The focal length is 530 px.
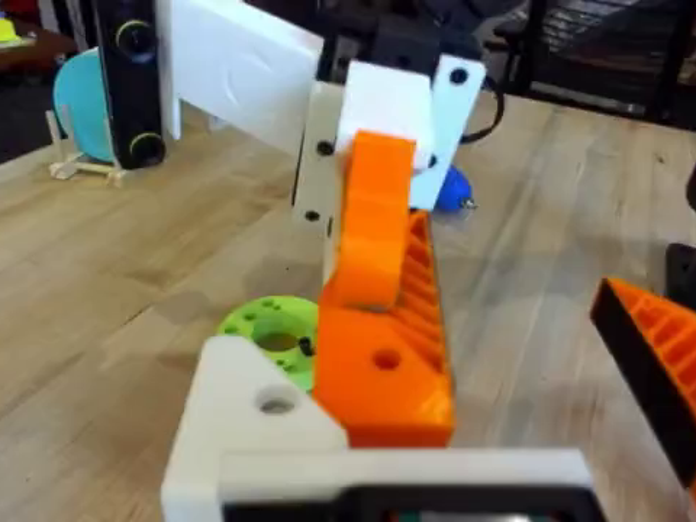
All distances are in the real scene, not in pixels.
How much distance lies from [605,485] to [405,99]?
0.267 meters

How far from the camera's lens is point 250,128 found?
0.269m

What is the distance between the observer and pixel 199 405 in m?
0.128

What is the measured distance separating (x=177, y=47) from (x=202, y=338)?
21.3 cm

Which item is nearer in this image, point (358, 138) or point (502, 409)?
point (358, 138)

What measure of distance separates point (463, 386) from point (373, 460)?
0.277 m

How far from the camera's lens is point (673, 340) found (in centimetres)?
13.8

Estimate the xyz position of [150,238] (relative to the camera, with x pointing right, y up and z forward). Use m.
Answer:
(-0.187, 0.021, 0.500)

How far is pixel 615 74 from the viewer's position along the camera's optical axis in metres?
1.760

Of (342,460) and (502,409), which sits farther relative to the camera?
(502,409)

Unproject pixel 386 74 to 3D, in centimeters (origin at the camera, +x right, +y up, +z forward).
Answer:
(1.4, 7.0, 19.8)

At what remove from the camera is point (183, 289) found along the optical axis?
44.0cm

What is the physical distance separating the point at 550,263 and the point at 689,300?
0.117 meters

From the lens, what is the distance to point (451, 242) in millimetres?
523

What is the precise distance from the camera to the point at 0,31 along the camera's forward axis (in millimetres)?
1330

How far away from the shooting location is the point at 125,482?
29.9 cm

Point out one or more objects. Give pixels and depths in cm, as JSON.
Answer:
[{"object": "wedge", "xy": [382, 311], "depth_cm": 15.3}]
